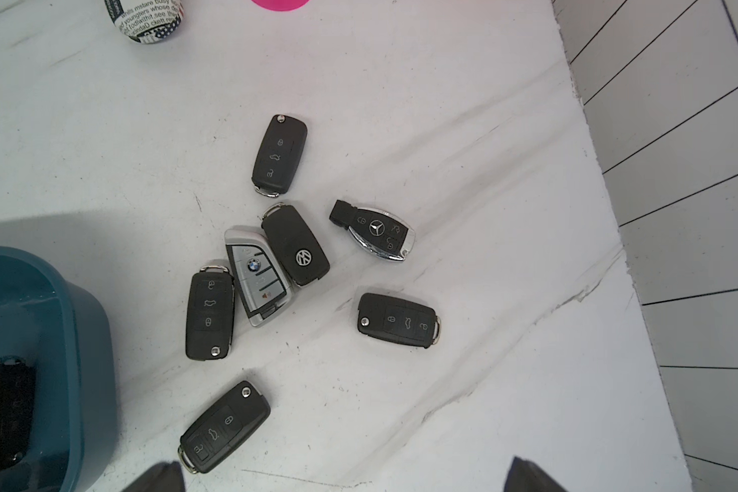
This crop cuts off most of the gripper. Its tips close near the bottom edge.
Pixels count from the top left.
Right now, the black three-button key at pixel <210, 317> is 19.2 centimetres from the gripper tips.
I need to move sideways to line up with the car key at pixel <233, 417>, and the move is 8.2 centimetres to the left.
The car key at pixel <233, 417> lies at roughly 24.2 centimetres from the camera.
